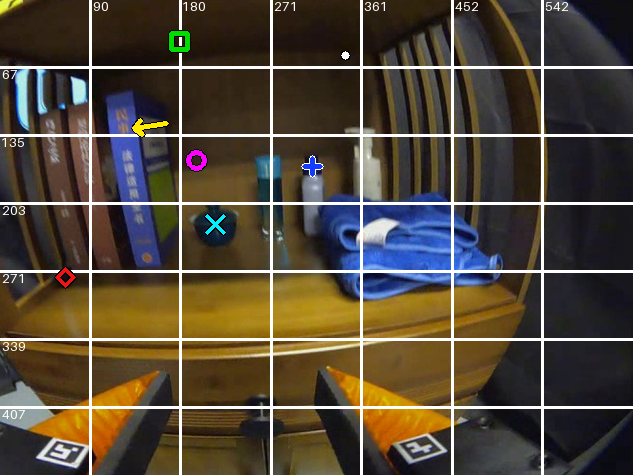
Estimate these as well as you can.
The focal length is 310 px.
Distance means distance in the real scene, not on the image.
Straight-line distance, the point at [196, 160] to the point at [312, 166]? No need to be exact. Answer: Looks like 22 centimetres.
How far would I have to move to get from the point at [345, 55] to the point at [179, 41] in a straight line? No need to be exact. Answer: About 31 centimetres, straight-line.
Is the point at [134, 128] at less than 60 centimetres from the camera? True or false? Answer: true
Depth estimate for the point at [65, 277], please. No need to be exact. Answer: I'd say 36 centimetres.
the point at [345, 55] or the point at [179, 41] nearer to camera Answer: The point at [179, 41] is nearer.
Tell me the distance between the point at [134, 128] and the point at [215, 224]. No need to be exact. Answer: My estimate is 21 centimetres.
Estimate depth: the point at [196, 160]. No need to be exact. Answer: Close to 54 centimetres.
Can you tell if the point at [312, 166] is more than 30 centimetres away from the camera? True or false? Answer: true
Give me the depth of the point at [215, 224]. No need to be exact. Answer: Roughly 47 centimetres.
